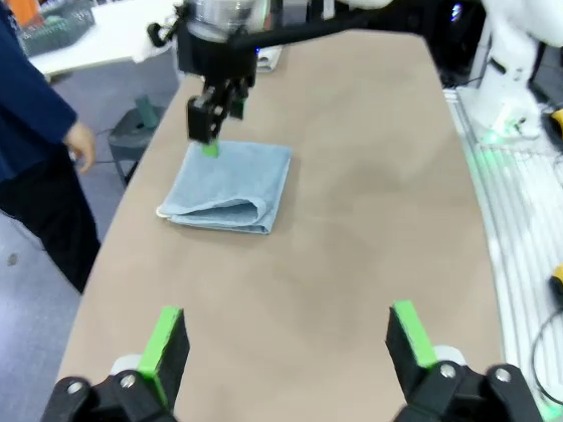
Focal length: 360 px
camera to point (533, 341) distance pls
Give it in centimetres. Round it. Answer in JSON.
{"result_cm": 51}
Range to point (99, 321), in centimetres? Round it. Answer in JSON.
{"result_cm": 46}
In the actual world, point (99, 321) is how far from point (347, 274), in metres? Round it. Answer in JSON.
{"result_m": 0.36}
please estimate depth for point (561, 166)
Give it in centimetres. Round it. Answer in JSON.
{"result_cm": 75}
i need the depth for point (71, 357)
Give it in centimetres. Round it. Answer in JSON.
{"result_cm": 43}
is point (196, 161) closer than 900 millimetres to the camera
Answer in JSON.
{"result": true}
